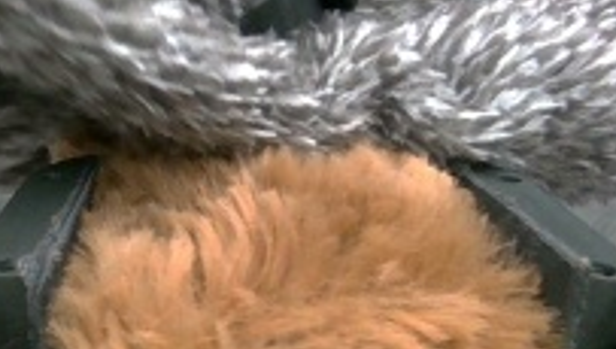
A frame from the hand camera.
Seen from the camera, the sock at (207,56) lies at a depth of 9.6 centimetres.
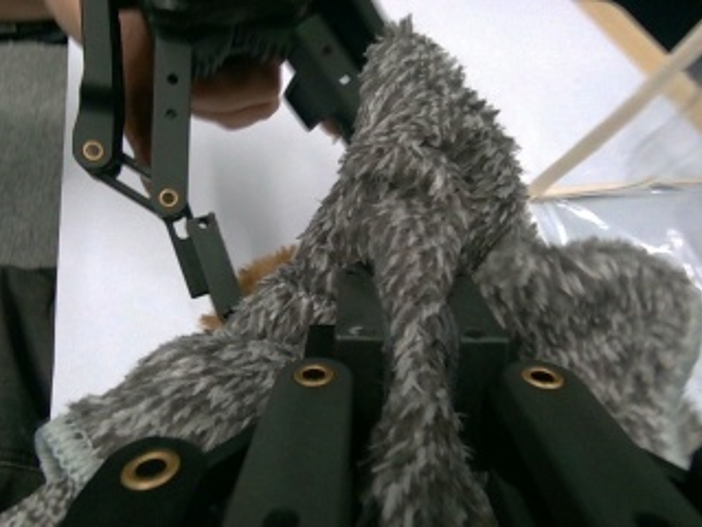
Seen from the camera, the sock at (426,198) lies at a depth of 9.3 centimetres.
